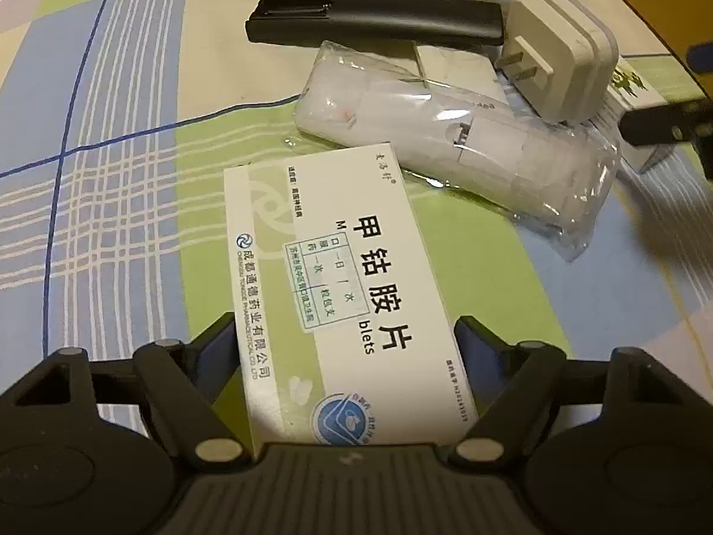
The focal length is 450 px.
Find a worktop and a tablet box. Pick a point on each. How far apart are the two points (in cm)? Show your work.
Worktop: at (80, 167), depth ≈ 20.6 cm
Tablet box: at (343, 286), depth ≈ 14.9 cm
Gap across the image ≈ 15.0 cm
Depth gap = 20.6 − 14.9 = 5.7 cm
Total distance = √(gap across the image² + depth gap²) = √(15.0² + 5.7²) = 16.0 cm
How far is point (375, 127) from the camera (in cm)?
19.7
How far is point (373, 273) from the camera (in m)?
0.152
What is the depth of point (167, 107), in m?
0.227
